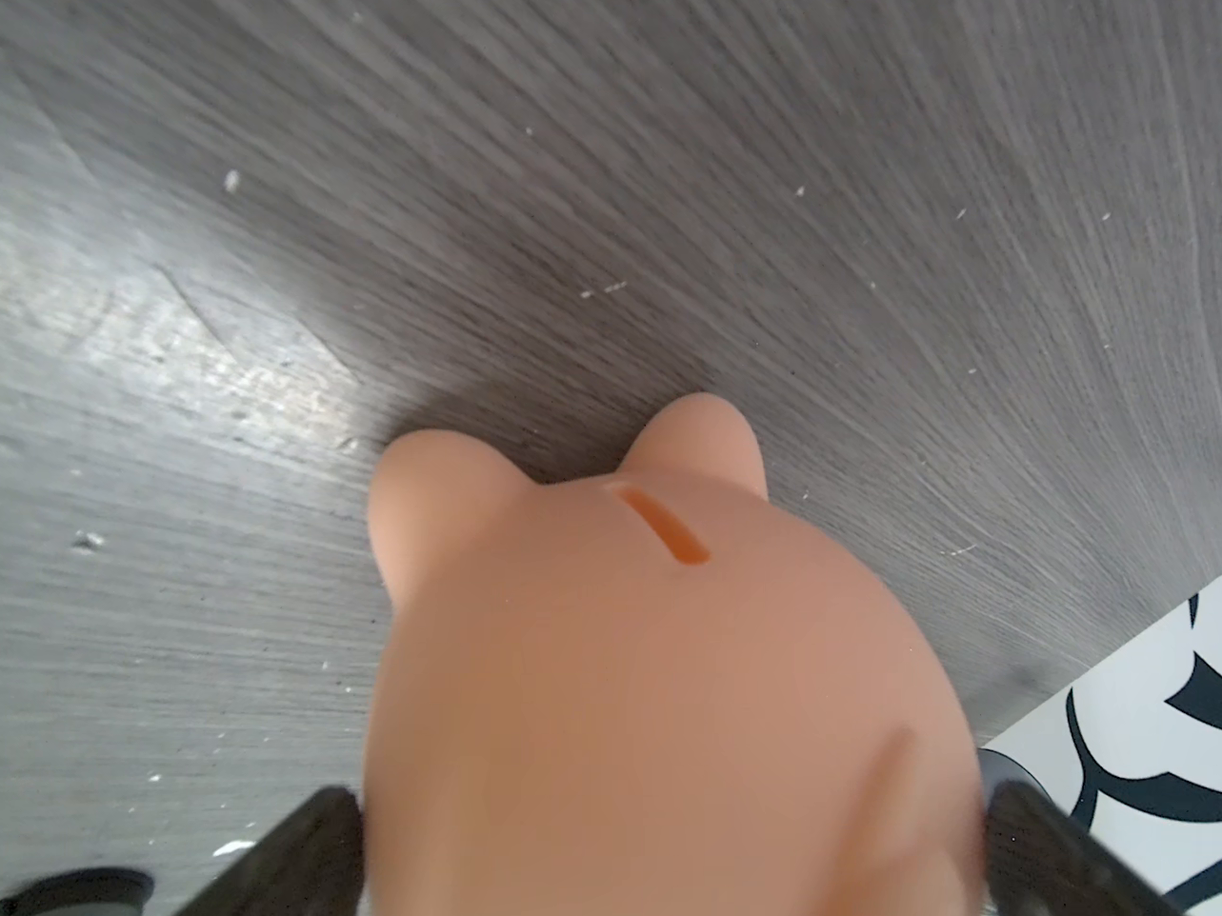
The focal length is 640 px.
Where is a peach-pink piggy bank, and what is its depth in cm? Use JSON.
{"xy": [671, 774], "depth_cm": 8.1}
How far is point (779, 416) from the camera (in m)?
0.162
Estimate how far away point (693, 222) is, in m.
0.118
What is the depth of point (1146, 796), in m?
0.515
